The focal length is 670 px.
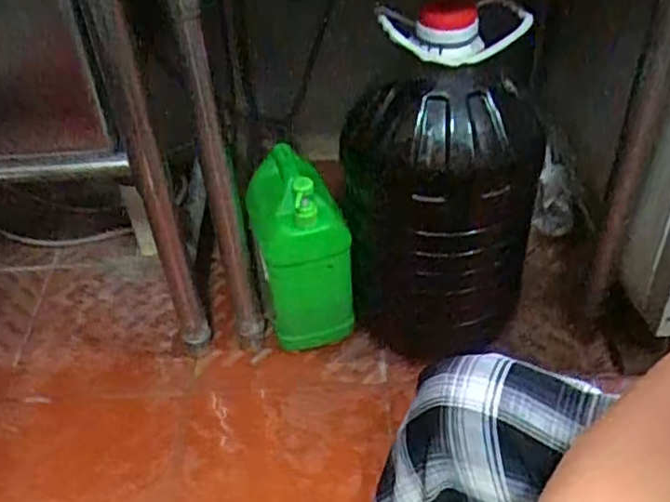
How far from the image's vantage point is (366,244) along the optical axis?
0.993 meters

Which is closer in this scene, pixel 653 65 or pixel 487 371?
pixel 487 371

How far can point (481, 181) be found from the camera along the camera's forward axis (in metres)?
0.881

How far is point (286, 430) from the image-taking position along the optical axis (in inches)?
37.51

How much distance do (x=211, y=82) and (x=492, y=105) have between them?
0.325m

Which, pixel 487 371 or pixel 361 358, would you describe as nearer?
pixel 487 371

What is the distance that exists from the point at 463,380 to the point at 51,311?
34.86 inches

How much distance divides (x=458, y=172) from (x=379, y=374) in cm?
34.2

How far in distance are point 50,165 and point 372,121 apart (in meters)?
0.389

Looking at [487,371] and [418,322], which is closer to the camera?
[487,371]

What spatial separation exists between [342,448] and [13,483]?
1.520 feet

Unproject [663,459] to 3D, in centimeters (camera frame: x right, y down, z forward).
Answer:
(16.5, 10.5, 34.7)

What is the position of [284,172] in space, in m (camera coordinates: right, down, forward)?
(-0.071, -0.110, 0.939)

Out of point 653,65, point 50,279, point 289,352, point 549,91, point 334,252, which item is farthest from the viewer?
point 50,279

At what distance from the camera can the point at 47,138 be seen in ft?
2.623

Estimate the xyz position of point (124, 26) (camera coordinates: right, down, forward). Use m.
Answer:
(-0.187, -0.200, 0.589)

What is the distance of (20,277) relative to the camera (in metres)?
1.173

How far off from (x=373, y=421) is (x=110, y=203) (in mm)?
594

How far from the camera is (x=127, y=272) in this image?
3.869 ft

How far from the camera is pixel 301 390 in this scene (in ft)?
3.317

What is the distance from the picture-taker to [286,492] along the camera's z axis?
2.960ft

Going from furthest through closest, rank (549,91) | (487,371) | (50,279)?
(50,279), (549,91), (487,371)

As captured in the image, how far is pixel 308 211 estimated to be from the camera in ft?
2.853
